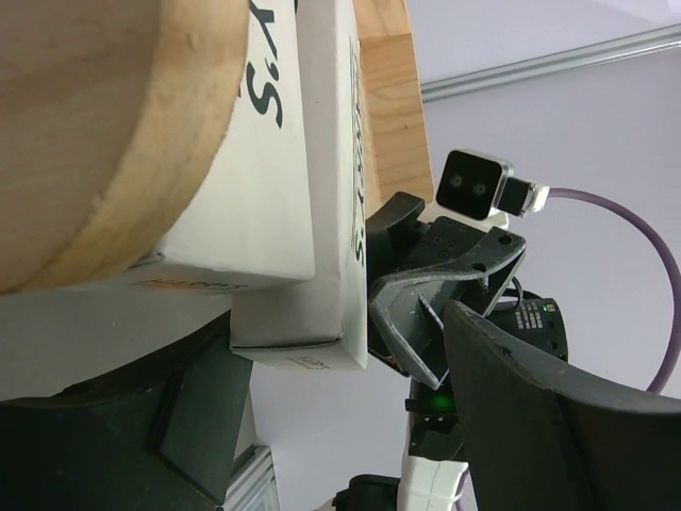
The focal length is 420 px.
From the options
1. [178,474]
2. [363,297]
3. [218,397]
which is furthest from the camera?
[363,297]

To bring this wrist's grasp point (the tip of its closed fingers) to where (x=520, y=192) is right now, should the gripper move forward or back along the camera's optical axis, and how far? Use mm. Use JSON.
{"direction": "forward", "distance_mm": 123}

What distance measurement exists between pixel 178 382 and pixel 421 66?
85.5 centimetres

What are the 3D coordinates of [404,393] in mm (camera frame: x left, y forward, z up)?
(-126, 886, -292)

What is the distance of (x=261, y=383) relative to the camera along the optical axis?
0.965 meters

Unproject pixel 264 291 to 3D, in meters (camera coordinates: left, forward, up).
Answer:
(0.022, 0.112, -0.009)

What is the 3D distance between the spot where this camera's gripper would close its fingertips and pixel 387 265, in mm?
110

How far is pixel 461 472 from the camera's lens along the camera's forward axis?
1.217ft

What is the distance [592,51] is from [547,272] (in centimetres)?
42.1

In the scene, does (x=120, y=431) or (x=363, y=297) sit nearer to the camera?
(x=120, y=431)

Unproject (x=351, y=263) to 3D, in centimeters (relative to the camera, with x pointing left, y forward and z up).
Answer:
(-0.2, 12.7, -0.2)

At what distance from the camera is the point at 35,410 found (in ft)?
0.150

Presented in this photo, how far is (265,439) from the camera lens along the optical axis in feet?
3.192

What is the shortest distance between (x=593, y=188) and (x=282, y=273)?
2.817 feet

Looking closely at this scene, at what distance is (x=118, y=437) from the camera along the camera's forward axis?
2.42 inches

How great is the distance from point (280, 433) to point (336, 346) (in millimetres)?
950

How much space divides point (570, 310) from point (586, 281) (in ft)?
0.207

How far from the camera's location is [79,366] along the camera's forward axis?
0.541m

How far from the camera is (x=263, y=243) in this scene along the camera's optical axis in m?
0.085

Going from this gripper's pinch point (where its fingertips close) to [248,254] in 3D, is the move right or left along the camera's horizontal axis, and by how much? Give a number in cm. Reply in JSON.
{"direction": "left", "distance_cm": 2.0}

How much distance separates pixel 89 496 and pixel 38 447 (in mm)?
15

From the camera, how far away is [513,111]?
816mm

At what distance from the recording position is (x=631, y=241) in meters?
0.775

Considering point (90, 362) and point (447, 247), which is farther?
point (90, 362)

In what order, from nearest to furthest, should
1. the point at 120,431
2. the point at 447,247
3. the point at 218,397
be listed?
the point at 120,431
the point at 218,397
the point at 447,247

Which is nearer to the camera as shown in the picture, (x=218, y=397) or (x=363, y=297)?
(x=218, y=397)

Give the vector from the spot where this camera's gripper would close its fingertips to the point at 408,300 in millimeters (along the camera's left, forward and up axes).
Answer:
(-26, 32, 0)
